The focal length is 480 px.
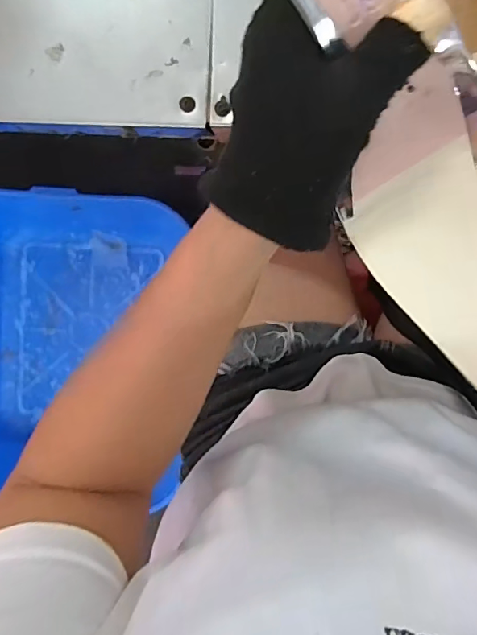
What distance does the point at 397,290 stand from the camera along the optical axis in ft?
0.71

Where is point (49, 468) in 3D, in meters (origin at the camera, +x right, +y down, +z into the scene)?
(-0.090, 0.070, 0.276)

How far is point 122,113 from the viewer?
0.31 metres

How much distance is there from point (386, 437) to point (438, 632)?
0.12 m

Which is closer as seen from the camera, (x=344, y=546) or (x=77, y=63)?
(x=344, y=546)

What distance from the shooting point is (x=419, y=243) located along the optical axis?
21.1 centimetres

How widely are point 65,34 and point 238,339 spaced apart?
10.70 inches

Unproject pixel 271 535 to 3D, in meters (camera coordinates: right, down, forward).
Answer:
(0.016, 0.080, 0.203)

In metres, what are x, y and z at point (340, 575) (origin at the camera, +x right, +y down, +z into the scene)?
(0.039, 0.089, 0.187)

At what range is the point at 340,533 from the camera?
0.20 metres

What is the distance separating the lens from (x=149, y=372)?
25.4cm

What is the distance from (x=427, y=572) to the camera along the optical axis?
0.613 feet

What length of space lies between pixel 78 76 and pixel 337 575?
1.018 ft

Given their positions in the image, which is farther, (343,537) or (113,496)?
(113,496)

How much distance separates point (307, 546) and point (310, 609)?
2.0 cm

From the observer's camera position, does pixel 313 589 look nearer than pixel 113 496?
Yes

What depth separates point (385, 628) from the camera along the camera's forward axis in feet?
0.59

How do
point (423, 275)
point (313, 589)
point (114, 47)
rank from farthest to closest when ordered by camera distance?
1. point (114, 47)
2. point (423, 275)
3. point (313, 589)

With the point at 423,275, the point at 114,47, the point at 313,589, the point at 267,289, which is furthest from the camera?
the point at 267,289

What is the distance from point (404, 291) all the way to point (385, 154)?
65mm

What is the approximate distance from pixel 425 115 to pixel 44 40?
0.25m

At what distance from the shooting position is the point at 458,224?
20.2 cm

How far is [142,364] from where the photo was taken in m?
0.25
